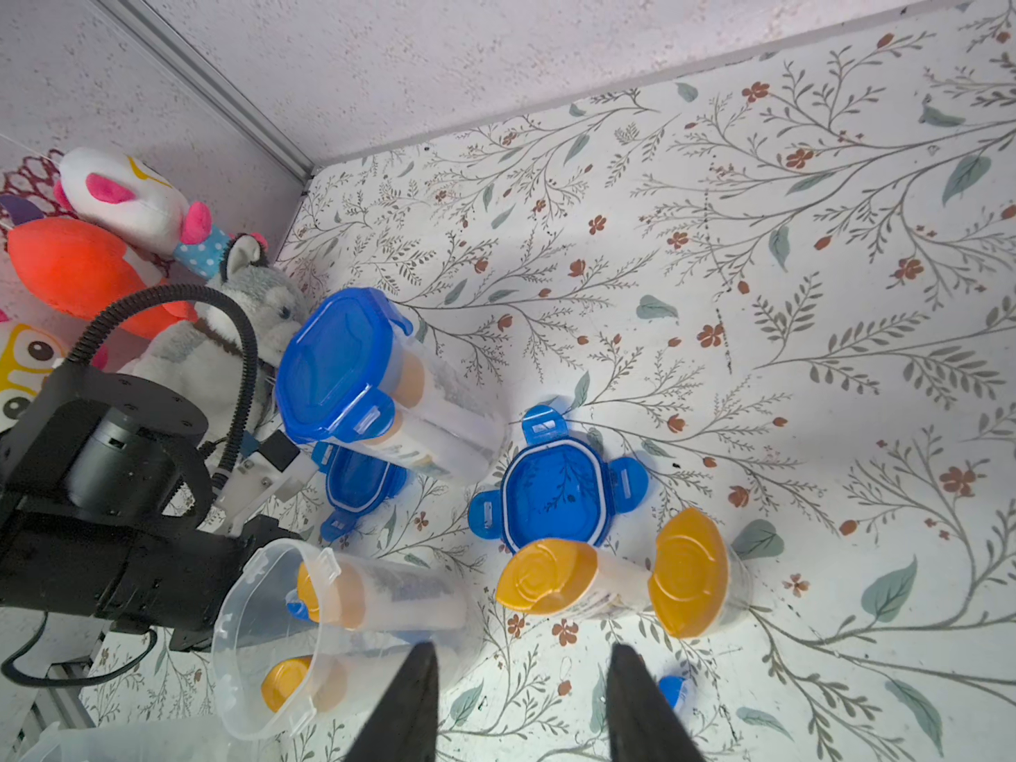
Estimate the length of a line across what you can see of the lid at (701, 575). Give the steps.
Physical size ≈ 2.5 cm
Edges: (654, 567), (728, 581)
Apparent size = sqrt((728 - 654)^2 + (581 - 567)^2) = 75 px
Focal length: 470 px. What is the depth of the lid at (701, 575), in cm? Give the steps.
Distance = focal length * physical size / apparent size = 470 * 2.5 / 75 = 15.7 cm
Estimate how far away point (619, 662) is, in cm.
8.8
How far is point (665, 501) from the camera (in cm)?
29.0
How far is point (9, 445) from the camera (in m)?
0.215
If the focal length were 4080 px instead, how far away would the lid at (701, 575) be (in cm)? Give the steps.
Distance = focal length * physical size / apparent size = 4080 * 2.5 / 75 = 136.0 cm
